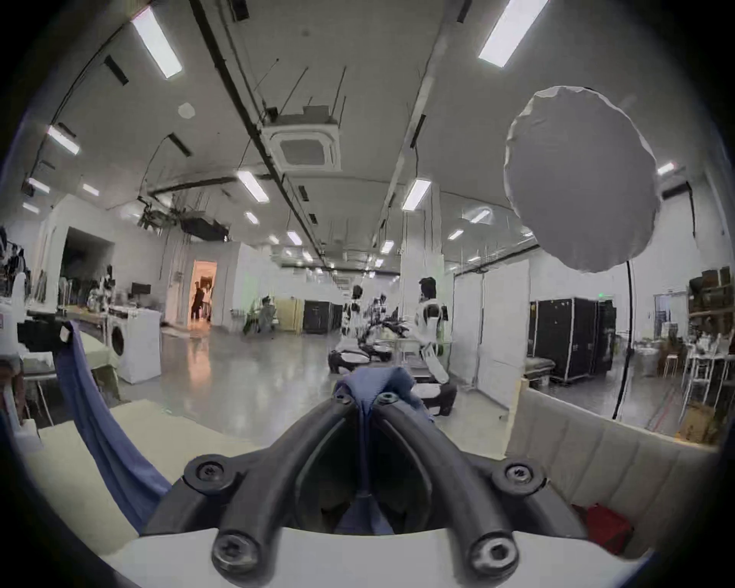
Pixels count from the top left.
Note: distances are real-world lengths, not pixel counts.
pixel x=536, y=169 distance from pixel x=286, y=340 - 680 centimeters
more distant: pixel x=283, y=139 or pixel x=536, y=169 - pixel x=283, y=139
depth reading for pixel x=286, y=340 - 630 centimeters
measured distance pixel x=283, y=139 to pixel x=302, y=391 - 339 centimeters
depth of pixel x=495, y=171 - 466 centimeters
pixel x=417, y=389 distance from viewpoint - 215 centimeters
